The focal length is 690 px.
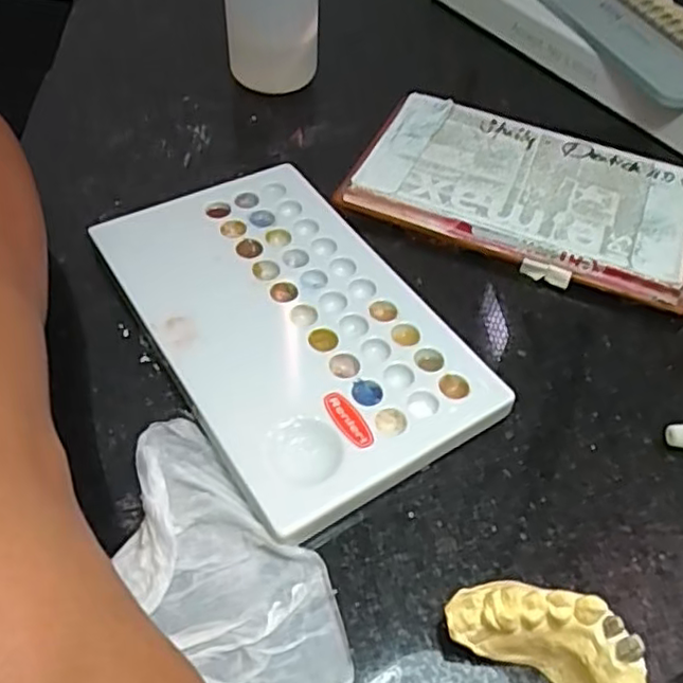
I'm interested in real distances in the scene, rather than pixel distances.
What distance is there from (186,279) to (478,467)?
0.13m

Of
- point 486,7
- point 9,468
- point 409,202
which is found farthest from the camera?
point 486,7

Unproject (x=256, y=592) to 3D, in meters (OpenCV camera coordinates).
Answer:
(-0.024, 0.072, 0.200)

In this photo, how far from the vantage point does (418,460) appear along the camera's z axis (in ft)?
0.72

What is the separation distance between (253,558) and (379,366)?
76 mm

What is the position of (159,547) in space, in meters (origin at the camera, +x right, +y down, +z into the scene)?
(-0.053, 0.060, 0.203)

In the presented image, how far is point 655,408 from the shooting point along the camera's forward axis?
24.9 cm

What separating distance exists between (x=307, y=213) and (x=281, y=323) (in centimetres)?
6.0

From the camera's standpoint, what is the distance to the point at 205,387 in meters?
0.23

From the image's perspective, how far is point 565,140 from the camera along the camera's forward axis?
0.33 metres

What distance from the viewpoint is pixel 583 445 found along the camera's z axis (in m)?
0.24

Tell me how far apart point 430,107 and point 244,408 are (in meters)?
0.19

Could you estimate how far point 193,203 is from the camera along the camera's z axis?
291 mm

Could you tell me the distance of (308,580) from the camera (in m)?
0.20

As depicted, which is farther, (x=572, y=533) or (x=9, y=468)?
(x=572, y=533)

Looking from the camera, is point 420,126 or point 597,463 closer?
point 597,463

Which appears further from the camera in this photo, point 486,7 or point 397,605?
point 486,7

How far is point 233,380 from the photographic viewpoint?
0.773 ft

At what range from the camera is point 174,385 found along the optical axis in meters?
0.24

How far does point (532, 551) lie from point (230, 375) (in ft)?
0.37

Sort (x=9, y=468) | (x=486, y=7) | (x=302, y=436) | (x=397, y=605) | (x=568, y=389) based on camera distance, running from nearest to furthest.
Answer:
(x=9, y=468) → (x=397, y=605) → (x=302, y=436) → (x=568, y=389) → (x=486, y=7)

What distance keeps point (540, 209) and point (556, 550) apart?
147 millimetres

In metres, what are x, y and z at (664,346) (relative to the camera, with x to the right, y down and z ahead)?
(0.125, 0.002, 0.266)
